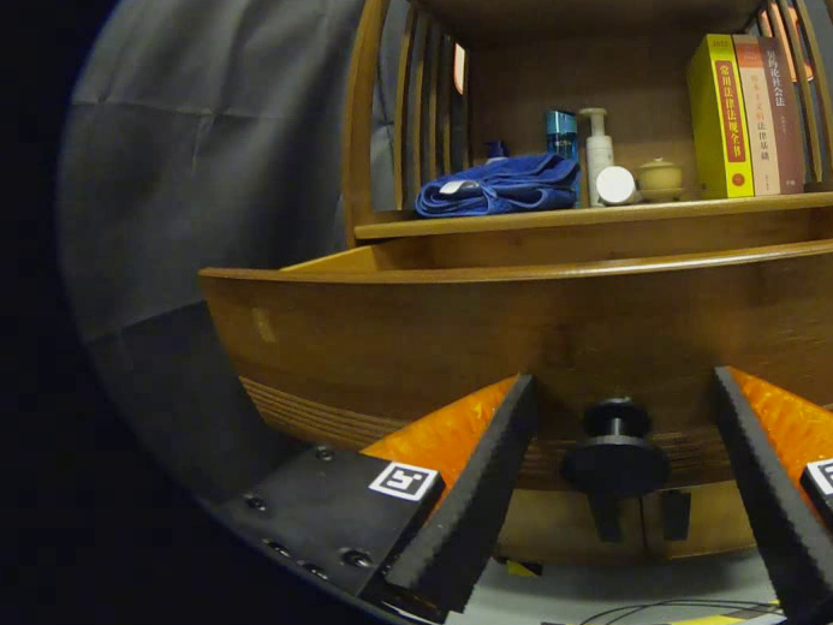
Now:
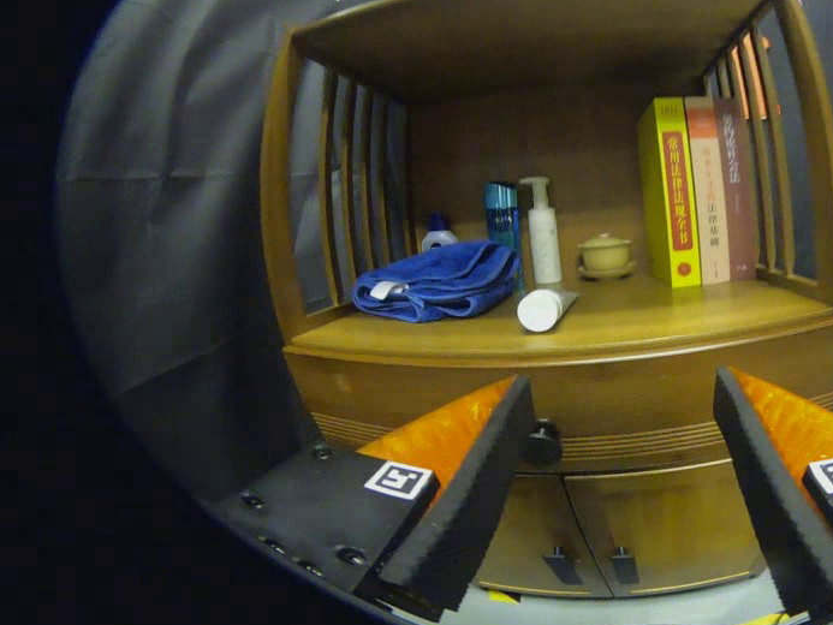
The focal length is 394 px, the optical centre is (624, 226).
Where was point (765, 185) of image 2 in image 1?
[806, 104]
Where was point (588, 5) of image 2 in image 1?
out of view
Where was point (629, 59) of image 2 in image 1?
[678, 6]
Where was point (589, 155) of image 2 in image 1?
[643, 92]
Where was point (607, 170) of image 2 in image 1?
[659, 107]
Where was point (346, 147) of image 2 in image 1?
[422, 72]
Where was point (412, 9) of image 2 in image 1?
out of view
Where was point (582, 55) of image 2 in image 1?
[638, 1]
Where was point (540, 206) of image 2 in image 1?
[597, 133]
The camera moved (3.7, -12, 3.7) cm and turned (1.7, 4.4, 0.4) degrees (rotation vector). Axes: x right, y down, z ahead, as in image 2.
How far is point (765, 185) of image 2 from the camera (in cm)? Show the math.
In image 1: (806, 104)
Lens distortion: too large to triangulate
Depth by eye ≈ 46.0 cm
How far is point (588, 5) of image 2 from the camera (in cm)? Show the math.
In image 1: out of view, so can't triangulate
Depth by eye ≈ 36.9 cm
